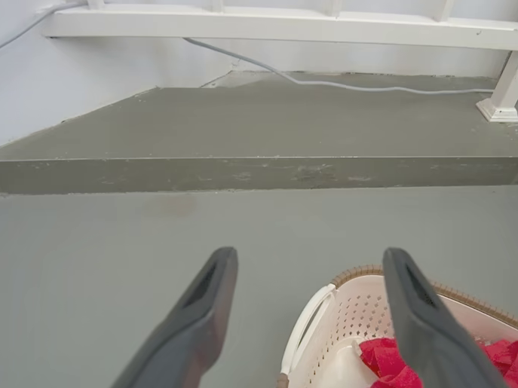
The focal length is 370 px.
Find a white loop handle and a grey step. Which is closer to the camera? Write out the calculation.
White loop handle: at (299, 331), depth ≈ 35.8 cm
Grey step: at (269, 132), depth ≈ 70.1 cm
Comparison: 35.8 < 70.1
Closer: white loop handle
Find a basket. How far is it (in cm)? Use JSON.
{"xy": [346, 317], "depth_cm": 46.6}
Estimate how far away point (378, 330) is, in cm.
49.3
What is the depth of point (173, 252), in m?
0.599
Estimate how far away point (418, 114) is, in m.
0.781
